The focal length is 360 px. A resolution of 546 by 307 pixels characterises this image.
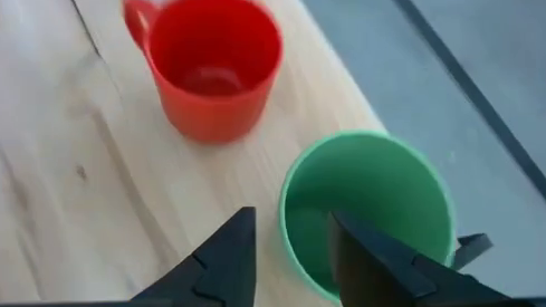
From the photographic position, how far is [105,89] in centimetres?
45.3

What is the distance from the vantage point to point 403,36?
5.084 feet

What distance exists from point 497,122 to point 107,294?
5.193 feet

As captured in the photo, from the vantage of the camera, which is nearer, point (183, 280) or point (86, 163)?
point (183, 280)

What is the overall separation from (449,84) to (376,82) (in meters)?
0.329

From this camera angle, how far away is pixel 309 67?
0.338 metres

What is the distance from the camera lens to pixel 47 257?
37.6 centimetres

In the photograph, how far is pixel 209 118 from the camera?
233 millimetres

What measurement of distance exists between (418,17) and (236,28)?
62.06 inches

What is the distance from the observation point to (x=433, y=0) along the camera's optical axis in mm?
1643

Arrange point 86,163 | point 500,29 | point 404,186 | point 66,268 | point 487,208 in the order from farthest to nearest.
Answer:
1. point 500,29
2. point 487,208
3. point 86,163
4. point 66,268
5. point 404,186

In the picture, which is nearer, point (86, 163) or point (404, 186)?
point (404, 186)

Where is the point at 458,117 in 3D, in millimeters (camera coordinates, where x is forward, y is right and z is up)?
(1465, 740, 142)

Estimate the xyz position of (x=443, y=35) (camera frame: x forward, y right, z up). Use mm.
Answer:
(1587, 736, 509)

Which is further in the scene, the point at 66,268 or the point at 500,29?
the point at 500,29

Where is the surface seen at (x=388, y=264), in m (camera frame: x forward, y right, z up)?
(0.072, 0.023, -0.022)

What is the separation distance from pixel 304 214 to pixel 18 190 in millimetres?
324

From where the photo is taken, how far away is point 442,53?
155.6 cm

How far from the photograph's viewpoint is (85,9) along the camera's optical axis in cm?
48.5

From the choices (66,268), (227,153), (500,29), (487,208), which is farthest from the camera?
(500,29)

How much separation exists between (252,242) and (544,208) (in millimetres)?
1689

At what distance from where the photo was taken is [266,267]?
0.272m

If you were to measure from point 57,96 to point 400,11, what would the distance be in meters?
1.510
